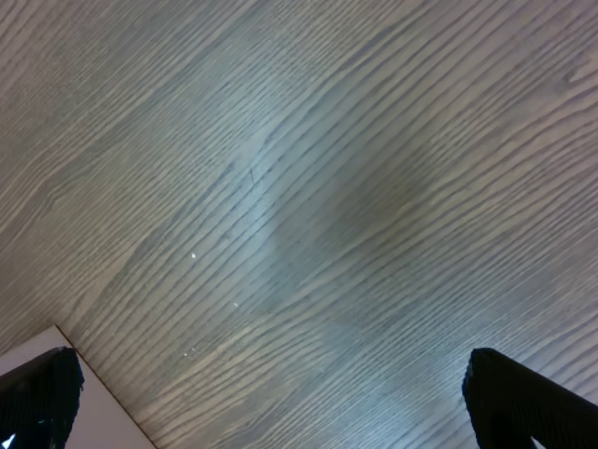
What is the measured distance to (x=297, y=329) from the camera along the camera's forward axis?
36.4 cm

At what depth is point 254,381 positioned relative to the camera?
0.372m

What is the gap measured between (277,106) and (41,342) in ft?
0.989

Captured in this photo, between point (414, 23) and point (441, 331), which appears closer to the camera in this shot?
point (414, 23)

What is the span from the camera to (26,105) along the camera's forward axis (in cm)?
34.8

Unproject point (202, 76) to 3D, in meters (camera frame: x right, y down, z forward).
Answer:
(-0.083, -0.126, 0.338)

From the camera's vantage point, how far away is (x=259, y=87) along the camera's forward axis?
337mm

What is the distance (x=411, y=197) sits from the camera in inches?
13.55

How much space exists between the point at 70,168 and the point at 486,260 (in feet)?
1.225

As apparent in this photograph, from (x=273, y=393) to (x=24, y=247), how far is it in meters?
0.275

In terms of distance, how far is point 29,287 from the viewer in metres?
0.371

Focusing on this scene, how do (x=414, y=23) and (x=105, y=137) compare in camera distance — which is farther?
(x=105, y=137)

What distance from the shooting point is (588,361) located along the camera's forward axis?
13.99 inches

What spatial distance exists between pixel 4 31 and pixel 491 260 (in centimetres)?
47.0

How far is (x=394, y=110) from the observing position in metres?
0.336

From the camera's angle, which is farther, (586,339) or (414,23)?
(586,339)

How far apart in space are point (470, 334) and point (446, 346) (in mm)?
22

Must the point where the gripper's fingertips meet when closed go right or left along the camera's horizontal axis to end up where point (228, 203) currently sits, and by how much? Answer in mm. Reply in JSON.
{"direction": "left", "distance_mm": 54}

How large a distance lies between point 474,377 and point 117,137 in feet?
1.125

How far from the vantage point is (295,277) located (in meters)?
0.357

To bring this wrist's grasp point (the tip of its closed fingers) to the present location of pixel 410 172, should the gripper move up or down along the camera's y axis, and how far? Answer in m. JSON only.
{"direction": "up", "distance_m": 0.077}

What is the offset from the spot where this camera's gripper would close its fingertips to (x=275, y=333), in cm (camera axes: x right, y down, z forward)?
(-1.4, 6.4, 27.1)

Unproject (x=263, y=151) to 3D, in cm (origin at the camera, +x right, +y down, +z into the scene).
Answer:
(-3.1, -6.2, 34.4)

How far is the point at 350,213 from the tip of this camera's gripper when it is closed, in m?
0.262

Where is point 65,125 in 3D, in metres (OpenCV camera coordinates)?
(-0.212, -0.090, 0.349)
